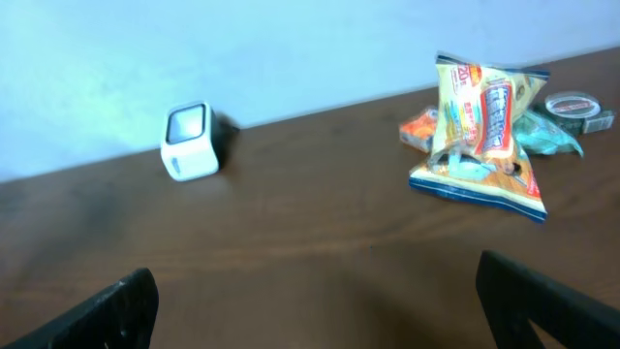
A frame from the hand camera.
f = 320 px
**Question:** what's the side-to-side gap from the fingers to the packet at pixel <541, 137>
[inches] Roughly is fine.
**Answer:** Right: 11 inches

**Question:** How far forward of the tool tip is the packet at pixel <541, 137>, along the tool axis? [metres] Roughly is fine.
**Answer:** 0.28 metres

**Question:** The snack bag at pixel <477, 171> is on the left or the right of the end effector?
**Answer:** Right

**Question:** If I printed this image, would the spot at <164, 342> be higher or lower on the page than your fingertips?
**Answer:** Lower

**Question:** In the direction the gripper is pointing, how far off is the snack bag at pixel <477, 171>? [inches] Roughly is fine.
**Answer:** 9 inches

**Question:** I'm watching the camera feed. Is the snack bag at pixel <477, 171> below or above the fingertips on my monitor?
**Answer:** Above

